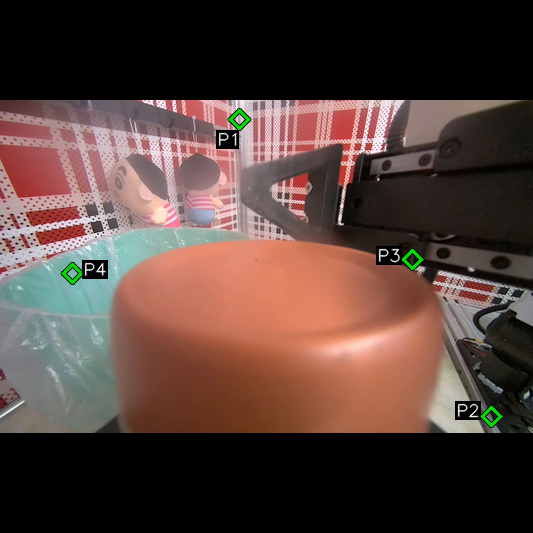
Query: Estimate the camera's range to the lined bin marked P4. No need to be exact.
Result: Approx. 22 centimetres.
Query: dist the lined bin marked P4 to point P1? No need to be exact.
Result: Approx. 71 centimetres.
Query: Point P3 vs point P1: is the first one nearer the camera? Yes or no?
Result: Yes.
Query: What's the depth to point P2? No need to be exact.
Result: Approx. 32 centimetres.
